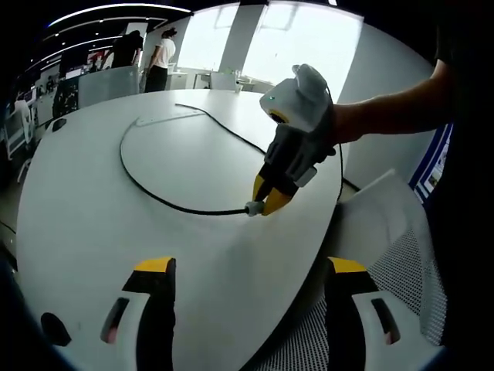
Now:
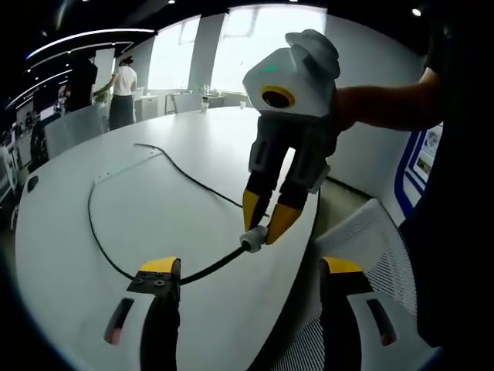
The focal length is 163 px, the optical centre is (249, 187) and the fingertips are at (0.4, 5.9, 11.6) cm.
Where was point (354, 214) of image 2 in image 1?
[378, 180]
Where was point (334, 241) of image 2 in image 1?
[361, 202]
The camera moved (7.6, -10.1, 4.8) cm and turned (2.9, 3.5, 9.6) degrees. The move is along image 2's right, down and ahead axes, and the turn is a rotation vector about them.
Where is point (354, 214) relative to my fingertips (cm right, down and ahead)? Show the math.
Same point in image 1: (378, 180)
Lens distortion: too large to triangulate
Estimated depth ≈ 26.5 cm
Right of the camera ≈ 20.3 cm
Down from the camera ≈ 5.2 cm
Offset = (right, down, depth) − fingertips = (20.3, 5.2, 26.5) − (0.4, 5.9, 11.6) = (19.9, -0.7, 14.9) cm
Between the fingers? no
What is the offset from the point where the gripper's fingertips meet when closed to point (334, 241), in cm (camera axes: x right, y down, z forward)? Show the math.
Same point in image 1: (361, 202)
Lens distortion: too large to triangulate
Estimated depth ≈ 28.6 cm
Right of the camera ≈ 17.3 cm
Down from the camera ≈ 11.0 cm
Offset = (right, down, depth) − fingertips = (17.3, 11.0, 28.6) − (0.4, 5.9, 11.6) = (16.9, 5.1, 17.0) cm
Between the fingers? no
